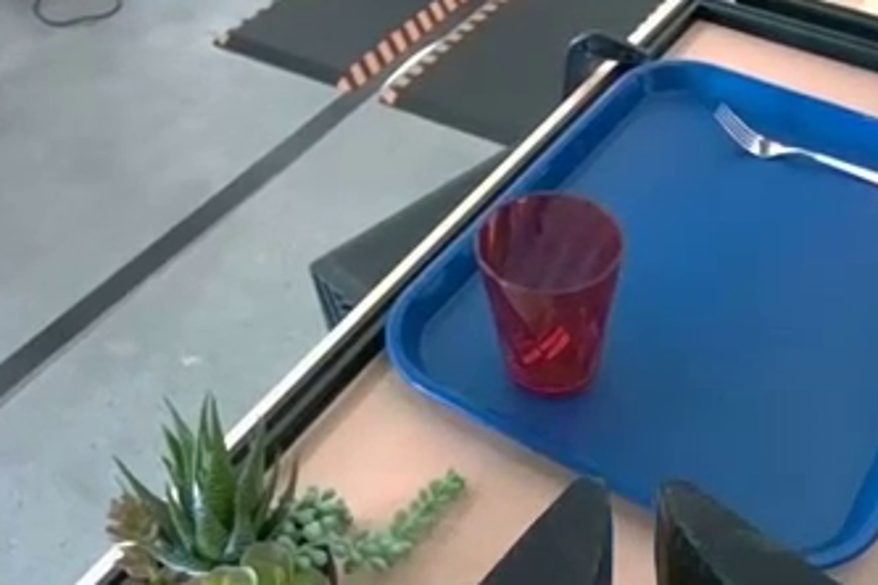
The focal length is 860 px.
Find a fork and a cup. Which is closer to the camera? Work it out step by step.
Fork: at (768, 148), depth ~ 78.3 cm
Cup: at (552, 241), depth ~ 56.1 cm
Depths: 56.1 < 78.3
Closer: cup
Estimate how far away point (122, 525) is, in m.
0.409
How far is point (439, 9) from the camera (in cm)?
282.0
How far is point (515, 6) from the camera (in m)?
2.831
